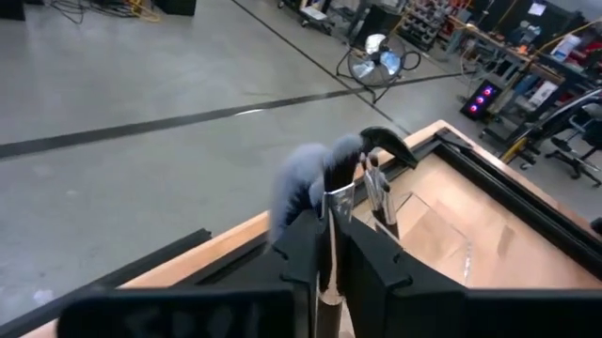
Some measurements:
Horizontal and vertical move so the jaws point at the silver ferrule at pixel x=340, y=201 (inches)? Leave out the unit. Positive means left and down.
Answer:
[-0.1, -0.4]
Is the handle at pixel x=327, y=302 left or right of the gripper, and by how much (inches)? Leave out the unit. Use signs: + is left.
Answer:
0.1
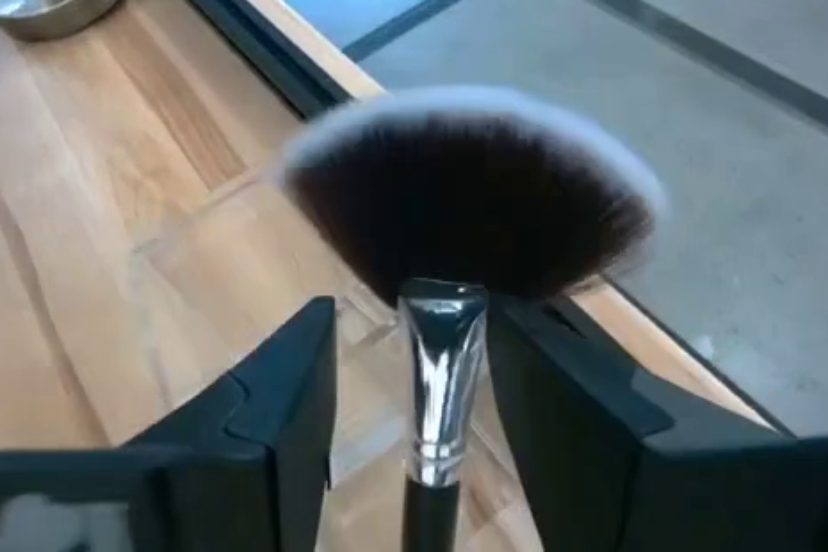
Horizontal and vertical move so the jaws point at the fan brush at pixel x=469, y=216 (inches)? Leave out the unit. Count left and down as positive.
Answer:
[-0.3, -0.8]
